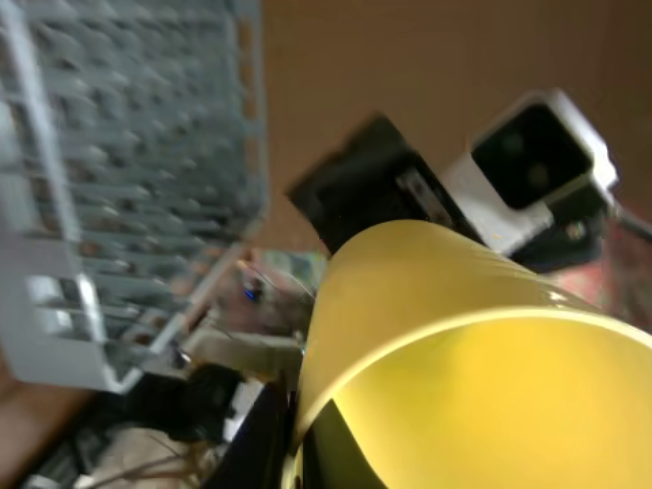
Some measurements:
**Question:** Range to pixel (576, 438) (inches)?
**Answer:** The distance between the lens and pixel (576, 438) is 4.4 inches.

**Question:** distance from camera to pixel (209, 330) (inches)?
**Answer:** Along the camera's viewing axis, pixel (209, 330) is 112.3 inches out.

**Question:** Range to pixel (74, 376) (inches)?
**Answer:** The camera's distance to pixel (74, 376) comes out to 14.9 inches.

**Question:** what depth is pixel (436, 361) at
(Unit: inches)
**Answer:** The distance from the camera to pixel (436, 361) is 5.9 inches.

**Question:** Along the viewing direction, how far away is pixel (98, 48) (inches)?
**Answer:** The camera is separated from pixel (98, 48) by 17.1 inches.

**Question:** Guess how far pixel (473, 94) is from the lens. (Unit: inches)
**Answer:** Along the camera's viewing axis, pixel (473, 94) is 32.9 inches out.

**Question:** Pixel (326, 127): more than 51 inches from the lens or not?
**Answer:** no

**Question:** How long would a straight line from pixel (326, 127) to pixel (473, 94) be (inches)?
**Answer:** The actual distance between pixel (326, 127) and pixel (473, 94) is close to 11.2 inches.

